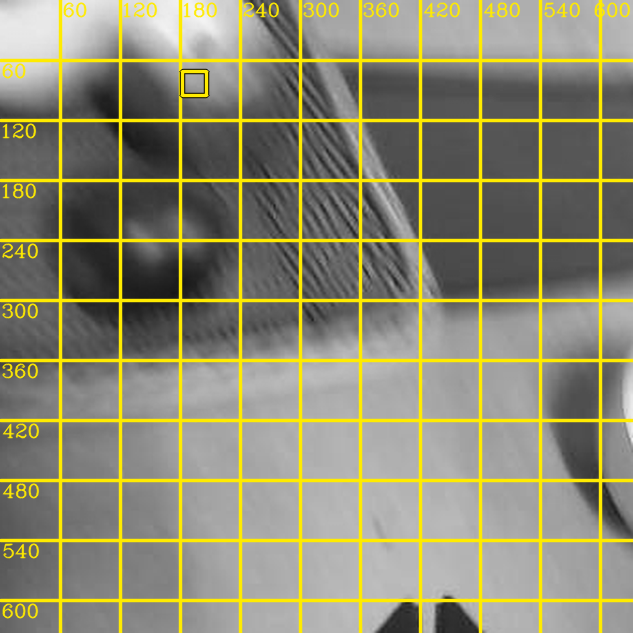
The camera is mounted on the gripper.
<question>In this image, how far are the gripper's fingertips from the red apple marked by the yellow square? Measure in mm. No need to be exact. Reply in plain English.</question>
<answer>Estimated at 275 millimetres.</answer>
